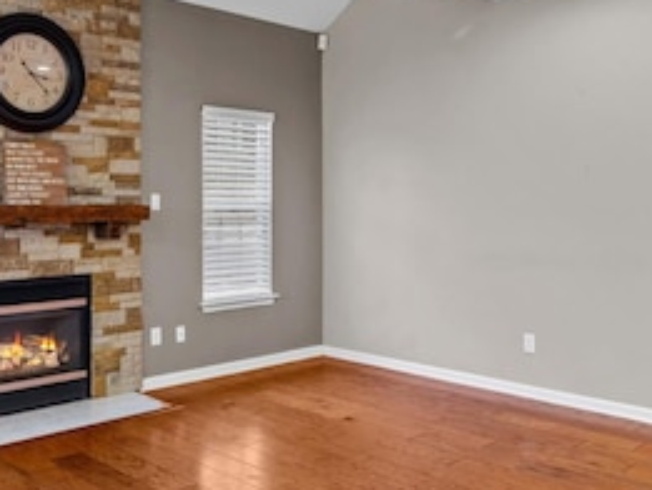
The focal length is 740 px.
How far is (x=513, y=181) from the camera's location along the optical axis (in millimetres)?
5411

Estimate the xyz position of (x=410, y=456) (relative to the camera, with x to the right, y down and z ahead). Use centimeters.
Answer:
(46, 117, 419)

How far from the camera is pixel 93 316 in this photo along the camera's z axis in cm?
518

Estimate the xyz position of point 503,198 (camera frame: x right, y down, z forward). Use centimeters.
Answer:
(129, -35, 547)

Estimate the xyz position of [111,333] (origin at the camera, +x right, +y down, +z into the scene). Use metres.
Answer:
(-1.55, 0.63, 5.27)

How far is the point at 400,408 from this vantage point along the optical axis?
512cm

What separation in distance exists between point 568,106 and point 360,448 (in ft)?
8.78

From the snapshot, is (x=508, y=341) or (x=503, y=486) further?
(x=508, y=341)

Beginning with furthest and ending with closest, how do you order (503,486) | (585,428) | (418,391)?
(418,391) > (585,428) > (503,486)

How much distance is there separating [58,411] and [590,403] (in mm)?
3542

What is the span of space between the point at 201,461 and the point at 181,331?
1.79m

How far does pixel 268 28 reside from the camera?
6237 mm

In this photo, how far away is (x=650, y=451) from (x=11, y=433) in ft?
12.2

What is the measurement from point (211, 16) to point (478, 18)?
208 centimetres

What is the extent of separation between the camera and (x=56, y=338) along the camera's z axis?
5035 millimetres

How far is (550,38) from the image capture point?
513 cm

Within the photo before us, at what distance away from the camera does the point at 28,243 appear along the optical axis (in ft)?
15.8

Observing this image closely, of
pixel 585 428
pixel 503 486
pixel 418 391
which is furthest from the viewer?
pixel 418 391

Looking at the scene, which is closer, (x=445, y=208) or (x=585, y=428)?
(x=585, y=428)

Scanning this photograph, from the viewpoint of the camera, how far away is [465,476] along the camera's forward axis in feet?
12.8

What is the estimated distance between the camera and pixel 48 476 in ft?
12.5

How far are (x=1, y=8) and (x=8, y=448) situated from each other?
8.90 ft

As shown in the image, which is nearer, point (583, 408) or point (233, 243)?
point (583, 408)
